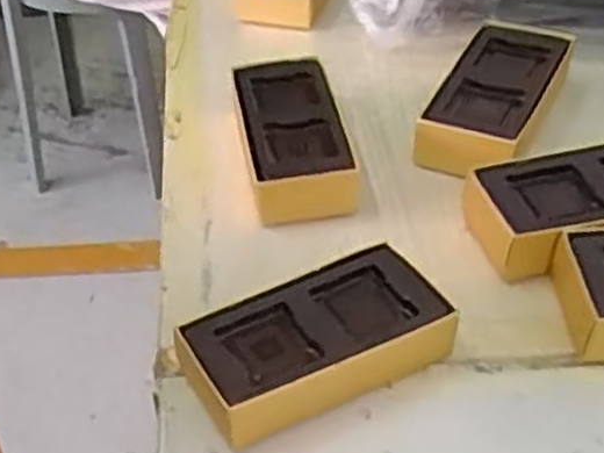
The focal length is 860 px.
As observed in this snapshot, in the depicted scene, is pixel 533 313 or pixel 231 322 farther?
pixel 533 313

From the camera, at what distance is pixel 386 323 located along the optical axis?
1.278ft

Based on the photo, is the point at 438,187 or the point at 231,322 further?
the point at 438,187

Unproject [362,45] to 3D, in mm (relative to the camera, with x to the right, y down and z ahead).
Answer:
(39, -120, 600)

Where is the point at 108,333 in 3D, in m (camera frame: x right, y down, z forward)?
(-0.331, 0.184, 1.431)

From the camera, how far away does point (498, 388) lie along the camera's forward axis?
0.394 meters

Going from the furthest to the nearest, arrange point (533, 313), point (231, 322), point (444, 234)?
point (444, 234) > point (533, 313) > point (231, 322)

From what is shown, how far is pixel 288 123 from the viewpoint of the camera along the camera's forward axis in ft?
1.640

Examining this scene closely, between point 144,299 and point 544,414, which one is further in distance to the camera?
point 144,299

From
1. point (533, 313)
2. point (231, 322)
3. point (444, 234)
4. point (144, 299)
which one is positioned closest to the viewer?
point (231, 322)

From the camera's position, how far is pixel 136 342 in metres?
1.410

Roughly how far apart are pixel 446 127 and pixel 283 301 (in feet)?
0.508

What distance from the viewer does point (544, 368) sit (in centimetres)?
40.2

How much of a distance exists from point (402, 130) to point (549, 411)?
0.204 m

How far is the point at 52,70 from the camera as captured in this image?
222.1 centimetres

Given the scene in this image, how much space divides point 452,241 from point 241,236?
0.364ft

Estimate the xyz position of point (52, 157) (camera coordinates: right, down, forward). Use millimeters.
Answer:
(-545, -153, 1838)

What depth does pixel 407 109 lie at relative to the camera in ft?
1.773

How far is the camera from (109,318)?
1438mm

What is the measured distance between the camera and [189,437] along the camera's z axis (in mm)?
369

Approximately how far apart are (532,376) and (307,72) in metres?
0.235

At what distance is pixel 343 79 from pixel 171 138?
4.93 inches

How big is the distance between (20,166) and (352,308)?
1.552 metres
